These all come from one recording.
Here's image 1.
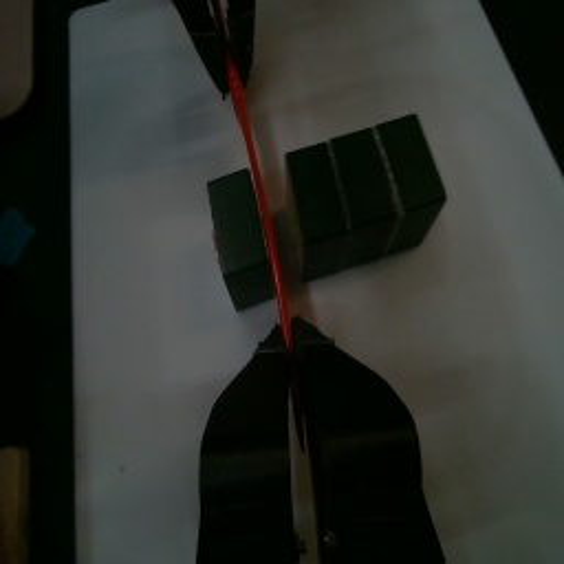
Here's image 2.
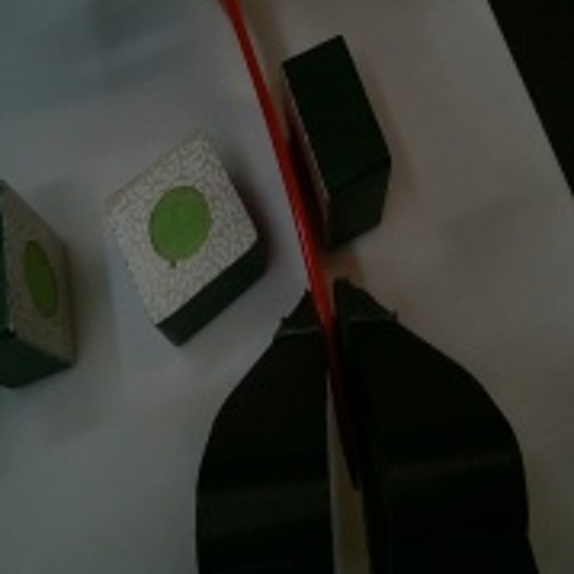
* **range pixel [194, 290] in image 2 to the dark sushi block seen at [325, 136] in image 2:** 4.6 cm
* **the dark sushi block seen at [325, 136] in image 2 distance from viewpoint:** 12.7 cm
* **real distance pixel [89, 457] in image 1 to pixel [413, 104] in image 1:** 21.6 cm
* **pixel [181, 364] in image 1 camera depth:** 16.2 cm
